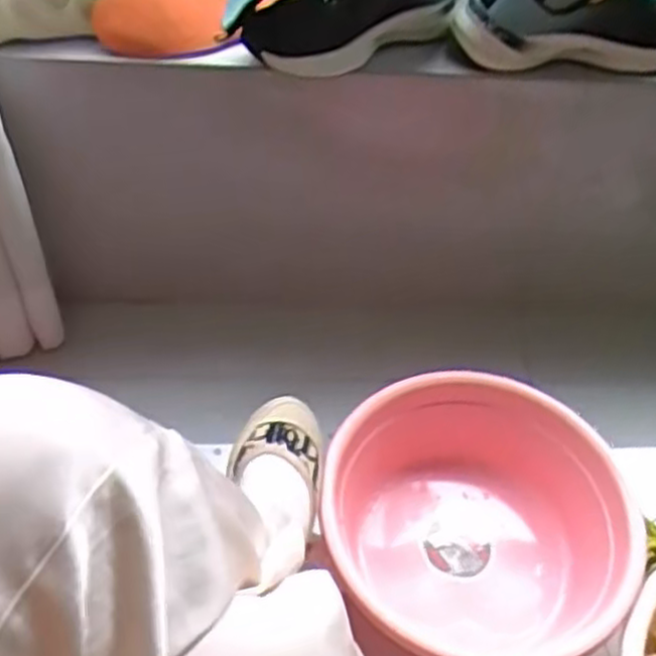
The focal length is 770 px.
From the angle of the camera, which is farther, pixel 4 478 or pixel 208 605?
pixel 208 605

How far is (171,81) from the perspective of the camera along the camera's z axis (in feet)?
2.65

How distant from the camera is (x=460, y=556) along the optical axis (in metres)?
0.83

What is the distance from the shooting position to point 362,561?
33.26 inches

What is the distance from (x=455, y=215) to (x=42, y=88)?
0.54 meters

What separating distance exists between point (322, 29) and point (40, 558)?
63.5cm

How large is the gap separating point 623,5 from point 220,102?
442mm

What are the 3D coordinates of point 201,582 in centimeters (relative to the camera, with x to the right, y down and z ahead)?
(-4.9, 9.8, 30.0)

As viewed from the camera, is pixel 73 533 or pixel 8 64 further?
pixel 8 64

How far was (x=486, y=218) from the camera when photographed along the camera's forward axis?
1.08m

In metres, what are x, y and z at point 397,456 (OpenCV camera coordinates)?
(0.076, 0.141, 0.854)

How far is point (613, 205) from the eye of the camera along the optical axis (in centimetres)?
119.7

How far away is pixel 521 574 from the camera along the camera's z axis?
809 mm

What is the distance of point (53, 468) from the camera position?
24.8 cm

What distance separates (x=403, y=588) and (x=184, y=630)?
0.59m

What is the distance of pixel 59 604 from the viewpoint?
244 mm

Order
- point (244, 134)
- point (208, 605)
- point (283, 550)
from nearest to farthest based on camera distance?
1. point (208, 605)
2. point (283, 550)
3. point (244, 134)

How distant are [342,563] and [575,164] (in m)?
0.73

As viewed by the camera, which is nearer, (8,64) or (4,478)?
(4,478)

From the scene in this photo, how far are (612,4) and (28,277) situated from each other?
2.389ft

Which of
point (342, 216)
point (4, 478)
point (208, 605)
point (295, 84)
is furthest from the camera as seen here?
point (342, 216)

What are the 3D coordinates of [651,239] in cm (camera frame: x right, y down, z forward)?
(51.8, -14.3, 123.9)

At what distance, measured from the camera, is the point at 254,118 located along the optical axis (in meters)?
0.87
